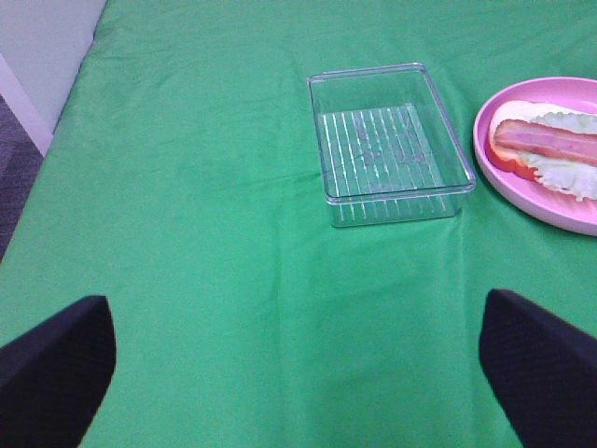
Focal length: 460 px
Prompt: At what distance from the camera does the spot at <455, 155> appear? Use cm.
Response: 43.5

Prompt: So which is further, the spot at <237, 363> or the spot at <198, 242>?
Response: spot at <198, 242>

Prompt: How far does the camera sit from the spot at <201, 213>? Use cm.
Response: 46.4

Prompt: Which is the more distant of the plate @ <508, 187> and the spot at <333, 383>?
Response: plate @ <508, 187>

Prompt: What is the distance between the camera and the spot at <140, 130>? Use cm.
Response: 55.0

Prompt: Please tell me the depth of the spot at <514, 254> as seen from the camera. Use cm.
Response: 41.1

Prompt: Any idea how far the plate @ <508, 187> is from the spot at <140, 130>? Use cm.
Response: 40.7

